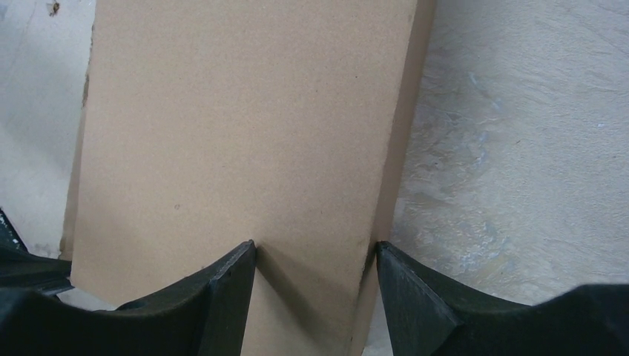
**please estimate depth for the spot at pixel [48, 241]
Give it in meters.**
0.328 m

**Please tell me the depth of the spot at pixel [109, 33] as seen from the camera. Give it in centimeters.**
18.3 cm

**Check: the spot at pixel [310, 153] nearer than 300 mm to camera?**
yes

